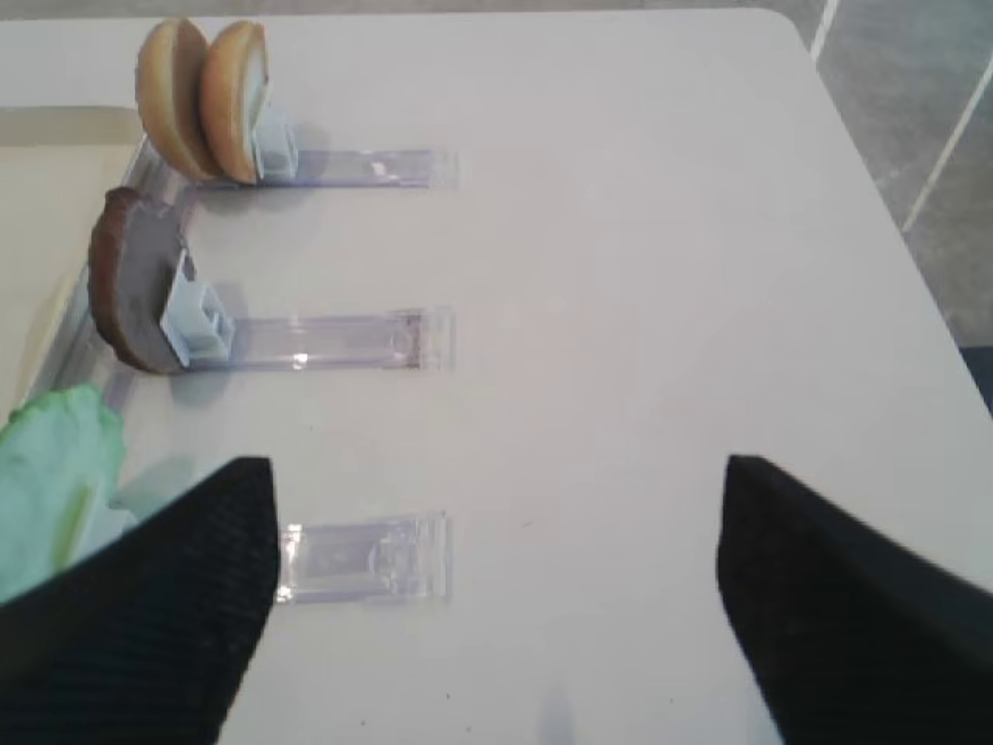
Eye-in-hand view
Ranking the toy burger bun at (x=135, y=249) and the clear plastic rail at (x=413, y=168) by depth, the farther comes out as the clear plastic rail.
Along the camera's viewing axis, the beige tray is 20 in out.
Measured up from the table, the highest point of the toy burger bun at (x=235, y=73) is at 4 in.
